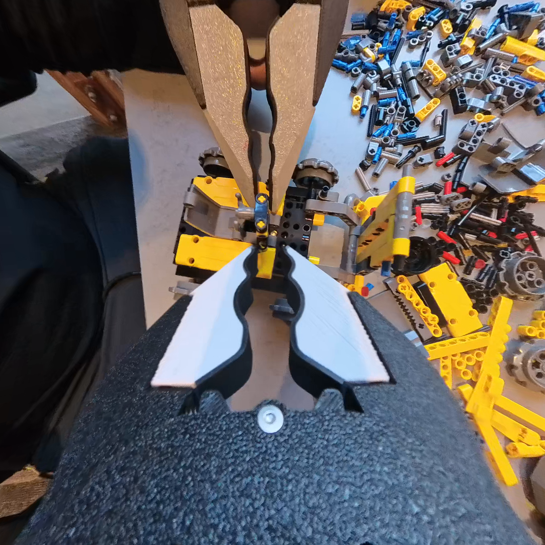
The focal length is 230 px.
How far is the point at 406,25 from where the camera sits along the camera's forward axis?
0.736ft

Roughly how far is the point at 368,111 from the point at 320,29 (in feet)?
0.418

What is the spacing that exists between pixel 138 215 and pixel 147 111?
0.112 metres

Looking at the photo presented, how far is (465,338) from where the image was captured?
0.177 m

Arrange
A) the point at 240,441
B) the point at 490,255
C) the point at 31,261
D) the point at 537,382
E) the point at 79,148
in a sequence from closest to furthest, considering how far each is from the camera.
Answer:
1. the point at 240,441
2. the point at 537,382
3. the point at 490,255
4. the point at 31,261
5. the point at 79,148

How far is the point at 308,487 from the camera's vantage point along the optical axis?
42 mm

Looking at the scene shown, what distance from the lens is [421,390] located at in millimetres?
61

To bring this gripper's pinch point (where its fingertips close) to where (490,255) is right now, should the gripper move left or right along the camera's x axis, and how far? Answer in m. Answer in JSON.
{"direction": "right", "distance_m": 0.183}

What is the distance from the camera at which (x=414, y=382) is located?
0.064 meters

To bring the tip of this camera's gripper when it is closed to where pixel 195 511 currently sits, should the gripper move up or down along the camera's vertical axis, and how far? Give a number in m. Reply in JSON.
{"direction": "down", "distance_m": 0.055}

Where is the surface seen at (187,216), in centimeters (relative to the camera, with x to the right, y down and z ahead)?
(-5.6, -3.7, 15.2)

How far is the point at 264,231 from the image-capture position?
0.144m

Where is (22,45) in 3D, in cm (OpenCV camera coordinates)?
(-24.8, -22.6, 22.7)

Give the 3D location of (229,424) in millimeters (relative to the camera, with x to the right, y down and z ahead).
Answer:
(-10, 34, 51)

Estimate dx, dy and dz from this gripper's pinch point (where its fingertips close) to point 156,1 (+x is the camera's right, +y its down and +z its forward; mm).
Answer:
(-98, -216, 41)

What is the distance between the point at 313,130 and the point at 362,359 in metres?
0.222

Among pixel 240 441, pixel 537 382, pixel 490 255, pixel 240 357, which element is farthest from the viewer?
pixel 490 255

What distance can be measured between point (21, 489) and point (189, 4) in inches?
55.18

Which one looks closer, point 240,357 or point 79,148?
point 240,357

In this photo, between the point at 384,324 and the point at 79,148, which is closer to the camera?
the point at 384,324

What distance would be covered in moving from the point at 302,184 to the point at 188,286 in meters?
0.122

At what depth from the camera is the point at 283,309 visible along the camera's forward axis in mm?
176

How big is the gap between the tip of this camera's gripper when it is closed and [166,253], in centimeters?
11.6

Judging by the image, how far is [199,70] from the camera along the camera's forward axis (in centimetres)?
12.0

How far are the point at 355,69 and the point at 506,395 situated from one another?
313 millimetres

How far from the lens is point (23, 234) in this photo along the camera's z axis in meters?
0.233

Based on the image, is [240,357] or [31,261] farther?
[31,261]
